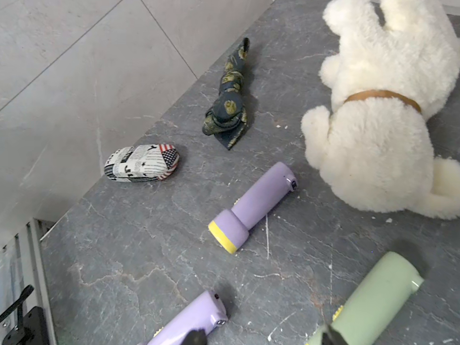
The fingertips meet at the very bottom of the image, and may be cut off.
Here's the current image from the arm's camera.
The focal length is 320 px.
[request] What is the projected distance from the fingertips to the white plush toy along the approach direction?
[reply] 26.0 cm in the pointing direction.
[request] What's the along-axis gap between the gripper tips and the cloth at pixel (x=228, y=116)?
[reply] 42.1 cm more.
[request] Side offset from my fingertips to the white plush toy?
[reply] Something like 12.3 cm to the right.
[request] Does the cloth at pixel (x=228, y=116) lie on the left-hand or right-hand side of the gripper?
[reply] Confirmed: left.
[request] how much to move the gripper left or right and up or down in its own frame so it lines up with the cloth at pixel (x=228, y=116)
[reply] It's 6.6 cm to the left and 7.6 cm down.
